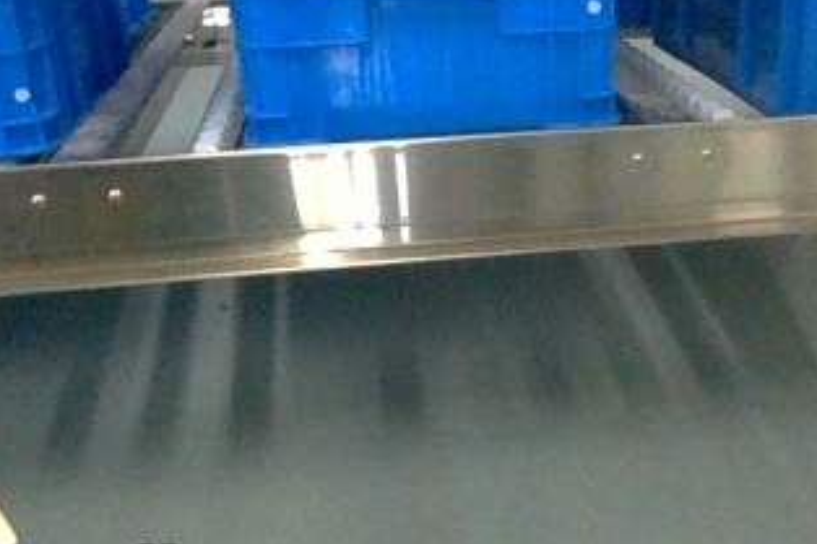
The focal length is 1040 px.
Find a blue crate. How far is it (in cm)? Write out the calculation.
Pixel: (409, 16)
Edge pixels: (234, 23), (613, 0)
Size in pixels = sqrt((613 - 234)^2 + (23 - 0)^2) = 380 px
True size: about 29.8 cm
Depth = focal length * true size / size in pixels = 1040 * 29.8 / 380 = 81.6 cm
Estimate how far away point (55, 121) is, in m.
0.893
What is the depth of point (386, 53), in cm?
84.6
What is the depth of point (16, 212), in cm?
78.9
